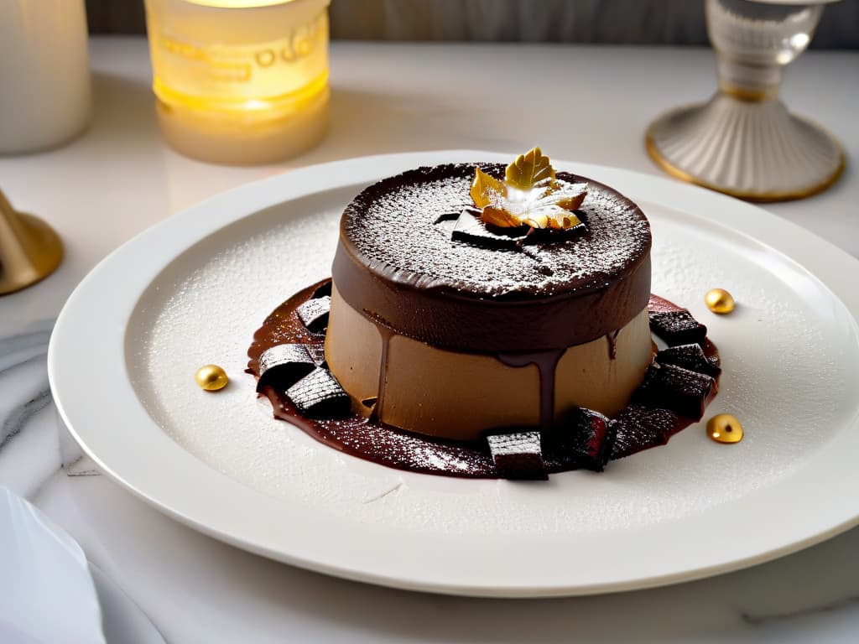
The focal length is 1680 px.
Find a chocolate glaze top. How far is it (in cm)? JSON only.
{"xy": [490, 279], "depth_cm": 42.8}
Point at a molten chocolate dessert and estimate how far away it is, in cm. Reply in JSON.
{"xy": [486, 327], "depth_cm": 42.7}
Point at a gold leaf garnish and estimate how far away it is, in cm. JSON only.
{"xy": [528, 195], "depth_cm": 45.7}
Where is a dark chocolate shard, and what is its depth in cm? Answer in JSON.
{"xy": [674, 390], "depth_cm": 44.8}
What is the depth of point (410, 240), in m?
0.447
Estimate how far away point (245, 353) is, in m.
0.470
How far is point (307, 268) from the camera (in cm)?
51.0
